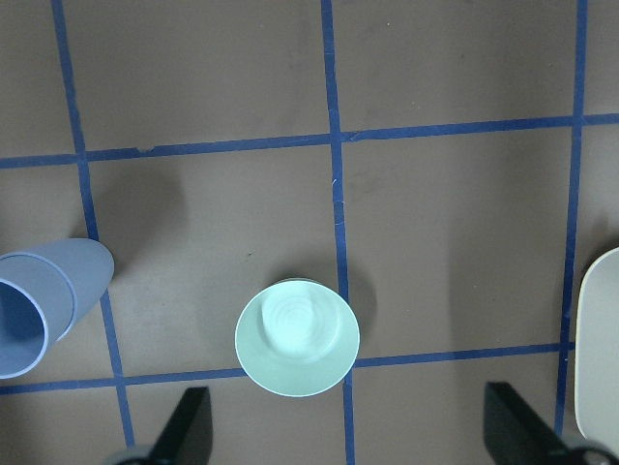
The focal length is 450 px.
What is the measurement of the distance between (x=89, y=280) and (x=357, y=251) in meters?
0.247

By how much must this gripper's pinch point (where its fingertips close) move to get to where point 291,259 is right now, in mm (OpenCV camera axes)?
(-32, -31, 297)

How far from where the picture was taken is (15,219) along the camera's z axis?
1.452 ft

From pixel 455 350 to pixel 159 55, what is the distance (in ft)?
1.372

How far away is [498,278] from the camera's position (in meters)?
0.467

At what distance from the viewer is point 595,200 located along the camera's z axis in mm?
452

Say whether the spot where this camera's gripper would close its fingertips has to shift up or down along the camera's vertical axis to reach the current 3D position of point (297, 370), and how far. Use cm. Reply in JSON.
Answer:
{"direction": "down", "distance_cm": 8.5}

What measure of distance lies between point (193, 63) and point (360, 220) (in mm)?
216

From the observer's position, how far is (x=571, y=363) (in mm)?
490

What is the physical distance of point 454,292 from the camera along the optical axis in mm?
469

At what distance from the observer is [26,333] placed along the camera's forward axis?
0.367 m

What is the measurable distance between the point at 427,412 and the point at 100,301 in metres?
0.371

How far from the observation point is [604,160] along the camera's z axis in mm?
444

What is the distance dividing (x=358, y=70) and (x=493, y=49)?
0.128 meters

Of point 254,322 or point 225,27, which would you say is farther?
point 254,322

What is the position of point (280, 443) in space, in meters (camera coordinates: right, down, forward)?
(-0.034, 0.235, 0.502)

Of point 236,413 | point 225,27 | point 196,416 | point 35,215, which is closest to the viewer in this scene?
point 196,416

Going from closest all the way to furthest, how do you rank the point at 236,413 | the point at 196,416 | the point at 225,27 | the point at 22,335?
1. the point at 196,416
2. the point at 22,335
3. the point at 225,27
4. the point at 236,413

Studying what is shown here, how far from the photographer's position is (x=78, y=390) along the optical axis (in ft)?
1.583

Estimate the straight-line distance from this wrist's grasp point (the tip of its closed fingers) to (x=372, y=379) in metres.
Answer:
0.348

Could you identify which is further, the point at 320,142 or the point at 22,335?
the point at 320,142

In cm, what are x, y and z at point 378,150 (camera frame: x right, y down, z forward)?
(6.5, -7.9, 43.6)

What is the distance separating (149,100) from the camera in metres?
0.422

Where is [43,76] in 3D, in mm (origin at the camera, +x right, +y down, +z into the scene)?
(-249, -145, 415)

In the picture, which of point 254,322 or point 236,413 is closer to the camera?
point 254,322

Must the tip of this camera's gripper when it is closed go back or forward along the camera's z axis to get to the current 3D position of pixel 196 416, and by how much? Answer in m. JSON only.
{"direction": "back", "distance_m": 0.031}

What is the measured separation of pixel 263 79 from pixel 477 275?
0.289 meters
